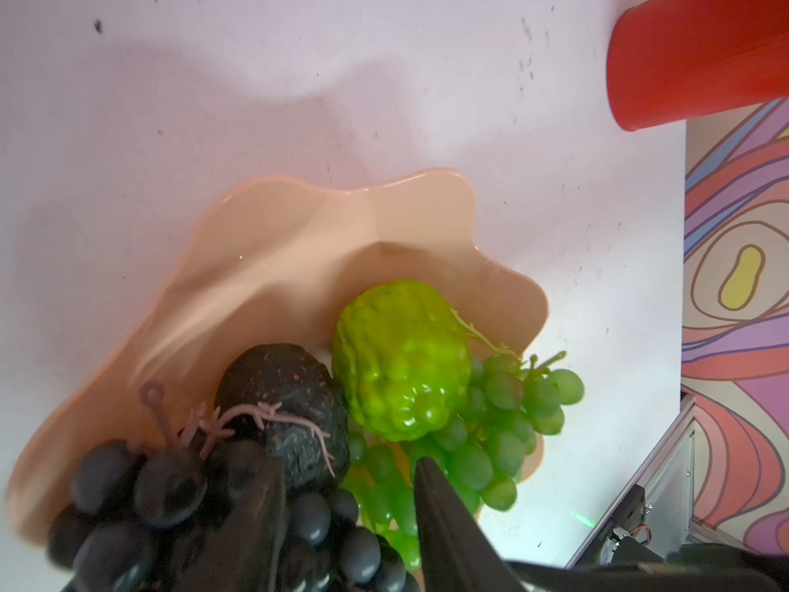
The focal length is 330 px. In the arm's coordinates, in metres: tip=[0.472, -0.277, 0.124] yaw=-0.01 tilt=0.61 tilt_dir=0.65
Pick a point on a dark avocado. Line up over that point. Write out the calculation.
Dark avocado: pixel (282, 400)
Spot straight below the gripper: (293, 418)
Offset right in the picture ≈ -0.003 m
Offset up in the picture ≈ 0.006 m
Picture right, in the arm's axes = (cos(yaw), sin(yaw)) = (cos(-0.01), sin(-0.01)) = (1.000, -0.010)
Picture up, in the arm's axes = (-sin(yaw), cos(yaw)) = (0.010, 1.000)
Move = offset right * picture right + offset up * picture up = -0.003 * (1.000, -0.010) + 0.006 * (0.010, 1.000) = (-0.003, 0.006) m
Target = tip + move = (0.472, -0.277) + (-0.003, 0.006) = (0.469, -0.271) m
Distance to move = sqrt((-0.003)^2 + 0.006^2) = 0.007 m
Lined up before the move (within 0.02 m)? 0.007 < 0.02, so yes
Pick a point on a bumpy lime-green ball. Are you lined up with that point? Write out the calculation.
Bumpy lime-green ball: pixel (401, 359)
Spot straight below the gripper: (293, 418)
Offset right in the picture ≈ 0.046 m
Offset up in the picture ≈ 0.017 m
Picture right, in the arm's axes = (cos(yaw), sin(yaw)) = (cos(-0.01), sin(-0.01)) = (1.000, -0.010)
Picture up, in the arm's axes = (-sin(yaw), cos(yaw)) = (0.010, 1.000)
Move = offset right * picture right + offset up * picture up = 0.046 * (1.000, -0.010) + 0.017 * (0.010, 1.000) = (0.046, 0.017) m
Target = tip + move = (0.472, -0.277) + (0.046, 0.017) = (0.518, -0.260) m
Distance to move = sqrt(0.046^2 + 0.017^2) = 0.049 m
Lined up (within 0.02 m)? 0.049 >= 0.02, so no
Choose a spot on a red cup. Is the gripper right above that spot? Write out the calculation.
Red cup: pixel (712, 62)
Spot straight below the gripper: (293, 418)
Offset right in the picture ≈ 0.343 m
Offset up in the picture ≈ 0.199 m
Picture right, in the arm's axes = (cos(yaw), sin(yaw)) = (cos(-0.01), sin(-0.01)) = (1.000, -0.010)
Picture up, in the arm's axes = (-sin(yaw), cos(yaw)) = (0.010, 1.000)
Move = offset right * picture right + offset up * picture up = 0.343 * (1.000, -0.010) + 0.199 * (0.010, 1.000) = (0.345, 0.196) m
Target = tip + move = (0.472, -0.277) + (0.345, 0.196) = (0.817, -0.081) m
Distance to move = sqrt(0.345^2 + 0.196^2) = 0.397 m
Lined up (within 0.02 m)? 0.397 >= 0.02, so no
